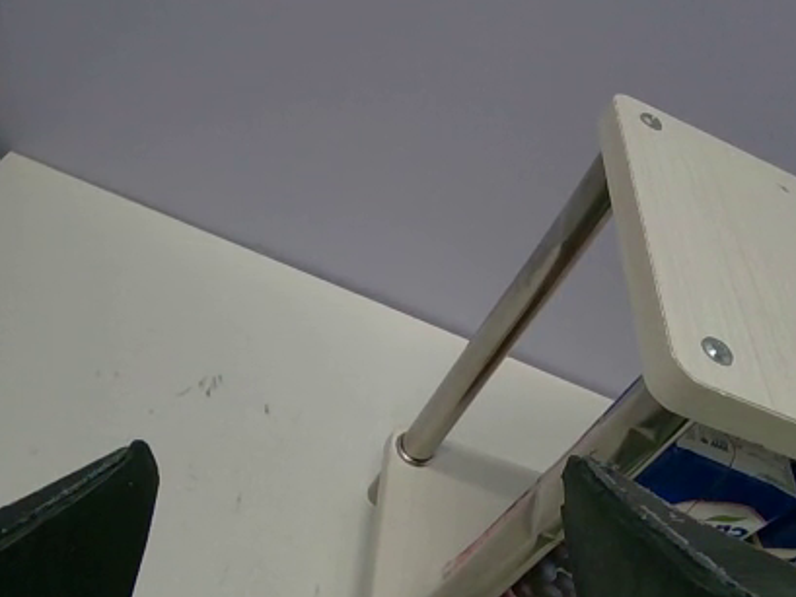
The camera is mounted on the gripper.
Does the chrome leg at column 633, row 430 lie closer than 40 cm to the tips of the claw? Yes.
